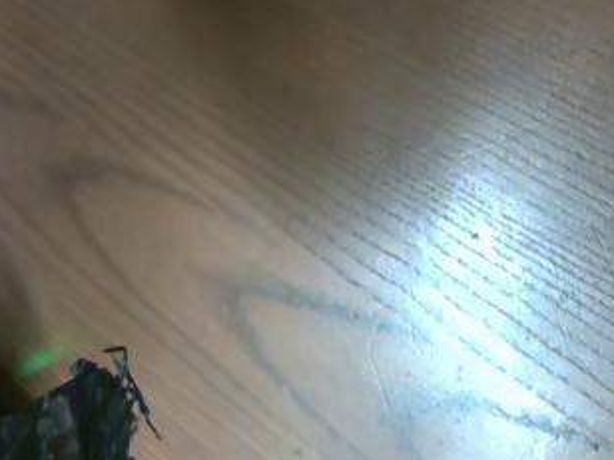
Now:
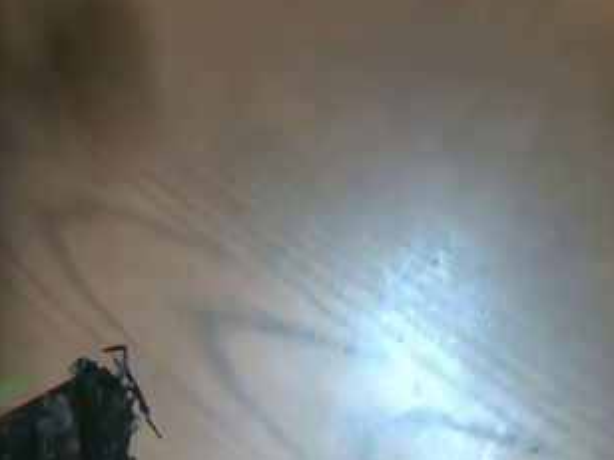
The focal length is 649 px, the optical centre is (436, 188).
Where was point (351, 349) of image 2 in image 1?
[386, 326]
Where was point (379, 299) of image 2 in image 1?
[415, 274]
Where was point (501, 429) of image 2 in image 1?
[556, 421]
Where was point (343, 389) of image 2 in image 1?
[379, 369]
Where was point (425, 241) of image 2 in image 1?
[463, 211]
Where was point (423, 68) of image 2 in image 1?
[456, 0]
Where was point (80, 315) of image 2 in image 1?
[102, 282]
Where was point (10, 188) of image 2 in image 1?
[18, 147]
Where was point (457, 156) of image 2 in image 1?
[500, 108]
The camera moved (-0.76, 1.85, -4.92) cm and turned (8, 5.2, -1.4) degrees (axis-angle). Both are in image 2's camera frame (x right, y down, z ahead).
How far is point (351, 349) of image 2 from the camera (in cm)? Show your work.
Match in image 1: (386, 326)
Lens distortion: small
Corrected for the turn = (386, 326) rotated by (-8, -5.2, 1.4) degrees = (318, 424)
Shift in y = 424 - 349 = 75 px
Pixels from centre = 424 - 188 = 236 px
Depth = (focal length * move down - pixels from centre * move ahead) / shift = (649 * 1.85 - 236 * (-4.92)) / 75 = (1200.65 - (-1161.12)) / 75 = 2361.77 / 75 = 31.5 cm
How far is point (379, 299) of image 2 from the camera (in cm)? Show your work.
Match in image 1: (415, 274)
Lens distortion: small
Corrected for the turn = (415, 274) rotated by (-8, -5.2, 1.4) degrees = (351, 368)
Shift in y = 368 - 299 = 69 px
Pixels from centre = 368 - 188 = 180 px
Depth = (focal length * move down - pixels from centre * move ahead) / shift = (649 * 1.85 - 180 * (-4.92)) / 69 = (1200.65 - (-885.6)) / 69 = 2086.25 / 69 = 30.2 cm
